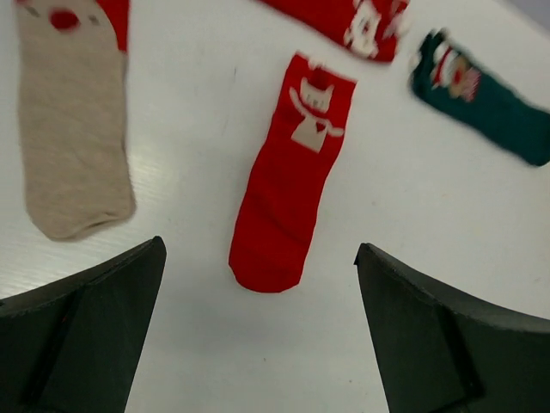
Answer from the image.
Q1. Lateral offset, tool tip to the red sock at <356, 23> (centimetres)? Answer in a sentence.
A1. Compared with the fingertips, the red sock at <356, 23> sits off to the side by 9.3 centimetres to the right.

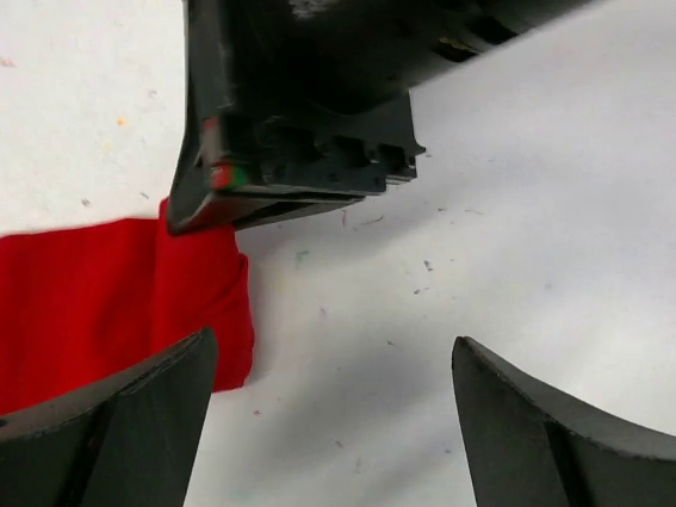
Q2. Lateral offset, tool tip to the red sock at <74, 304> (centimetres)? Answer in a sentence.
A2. Compared with the fingertips, the red sock at <74, 304> sits off to the side by 11.5 centimetres to the left.

